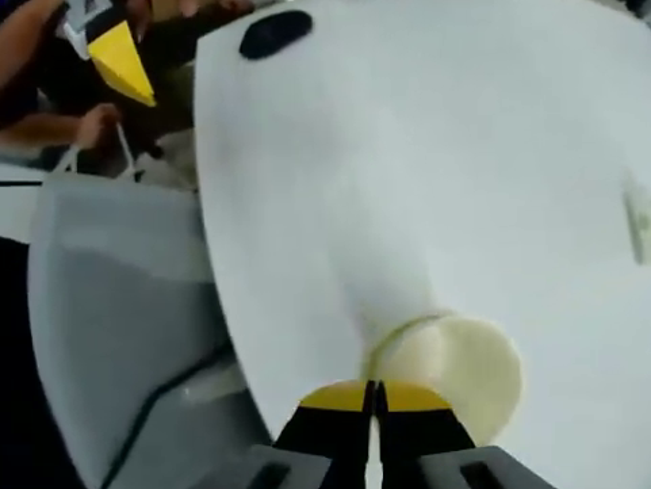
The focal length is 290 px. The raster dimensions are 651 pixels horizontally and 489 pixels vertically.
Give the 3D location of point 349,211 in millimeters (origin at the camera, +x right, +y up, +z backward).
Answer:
(21, 28, -247)

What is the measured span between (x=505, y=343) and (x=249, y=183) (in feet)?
0.910

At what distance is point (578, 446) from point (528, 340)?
0.559 feet

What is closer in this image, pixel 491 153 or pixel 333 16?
pixel 491 153

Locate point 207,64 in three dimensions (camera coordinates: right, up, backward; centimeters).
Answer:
(-17.5, 24.8, -31.9)

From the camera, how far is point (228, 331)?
0.284 m

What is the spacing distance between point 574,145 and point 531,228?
0.134 m

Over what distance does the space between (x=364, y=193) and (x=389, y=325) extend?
11.6 centimetres

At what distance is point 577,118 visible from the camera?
223mm

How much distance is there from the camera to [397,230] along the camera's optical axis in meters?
0.237

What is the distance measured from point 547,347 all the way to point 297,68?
39.7 cm

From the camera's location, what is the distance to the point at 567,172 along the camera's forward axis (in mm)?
217

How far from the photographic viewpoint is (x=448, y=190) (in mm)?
236

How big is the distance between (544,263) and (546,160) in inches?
4.38

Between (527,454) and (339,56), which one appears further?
(339,56)

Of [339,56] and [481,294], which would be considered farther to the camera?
[339,56]

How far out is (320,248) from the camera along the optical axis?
0.806 feet

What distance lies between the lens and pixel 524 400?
0.189 metres

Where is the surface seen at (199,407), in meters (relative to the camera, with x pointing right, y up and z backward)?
(-0.127, -0.151, -0.224)

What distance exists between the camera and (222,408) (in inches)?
9.54

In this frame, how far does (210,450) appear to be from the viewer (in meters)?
0.211
